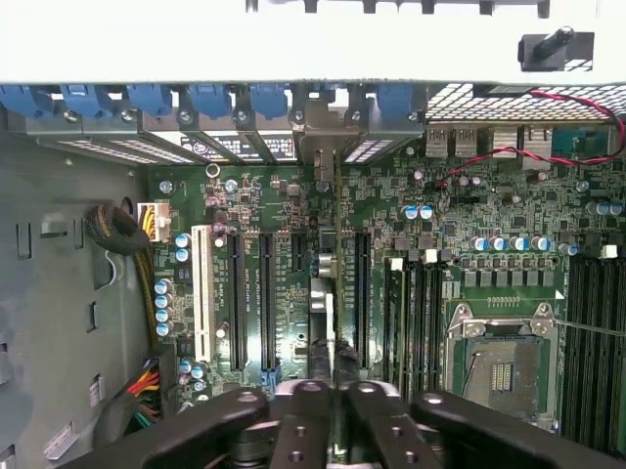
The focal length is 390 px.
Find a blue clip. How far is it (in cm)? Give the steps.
Position in the image: (211, 97)
Opposite edges: (192, 101), (231, 101)
Size in pixels = 231 - 192 = 39 px
Actual size: about 1.3 cm
Depth = focal length * actual size / size in pixels = 390 * 1.3 / 39 = 13.0 cm
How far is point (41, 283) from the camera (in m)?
0.157
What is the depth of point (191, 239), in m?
0.247
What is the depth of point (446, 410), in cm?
9.4
